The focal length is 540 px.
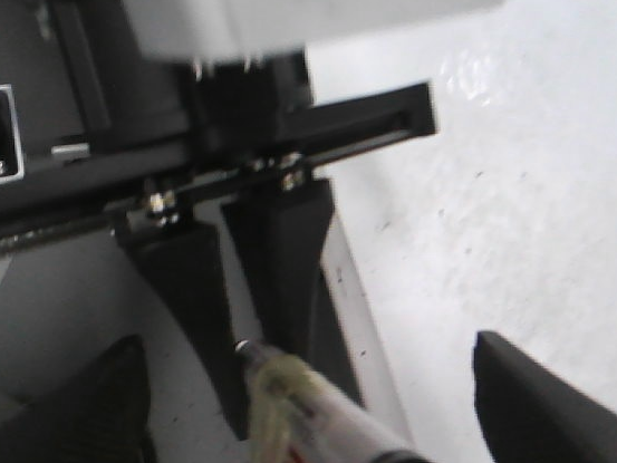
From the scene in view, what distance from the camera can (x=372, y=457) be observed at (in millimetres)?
92

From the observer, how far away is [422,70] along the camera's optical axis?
0.316 m

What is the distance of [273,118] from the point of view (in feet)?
0.464

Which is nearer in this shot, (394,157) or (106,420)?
(106,420)

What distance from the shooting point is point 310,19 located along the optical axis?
0.280ft

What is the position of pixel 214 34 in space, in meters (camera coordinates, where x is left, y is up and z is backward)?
(0.015, 0.032, -0.087)

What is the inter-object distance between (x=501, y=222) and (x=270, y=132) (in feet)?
0.566

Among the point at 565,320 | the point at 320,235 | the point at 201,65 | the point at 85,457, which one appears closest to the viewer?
the point at 85,457

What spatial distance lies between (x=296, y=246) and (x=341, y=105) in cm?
4.5

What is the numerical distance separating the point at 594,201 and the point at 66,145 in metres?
0.224

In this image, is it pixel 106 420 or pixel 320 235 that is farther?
pixel 320 235

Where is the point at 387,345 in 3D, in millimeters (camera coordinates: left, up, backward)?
(-43, -62, -299)

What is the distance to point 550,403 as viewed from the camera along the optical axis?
0.276ft

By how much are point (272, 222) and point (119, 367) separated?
7.2 centimetres

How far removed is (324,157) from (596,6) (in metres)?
0.183

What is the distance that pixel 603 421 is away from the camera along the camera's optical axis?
80 mm

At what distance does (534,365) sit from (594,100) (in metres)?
0.206

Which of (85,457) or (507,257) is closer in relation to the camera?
(85,457)

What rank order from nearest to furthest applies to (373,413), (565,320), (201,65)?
(201,65) < (565,320) < (373,413)

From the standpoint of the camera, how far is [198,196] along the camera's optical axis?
0.148 m

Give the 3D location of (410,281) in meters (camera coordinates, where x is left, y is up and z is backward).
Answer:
(-0.056, -0.028, -0.301)

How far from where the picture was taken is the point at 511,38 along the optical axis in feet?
0.938

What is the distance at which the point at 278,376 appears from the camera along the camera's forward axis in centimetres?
13.6
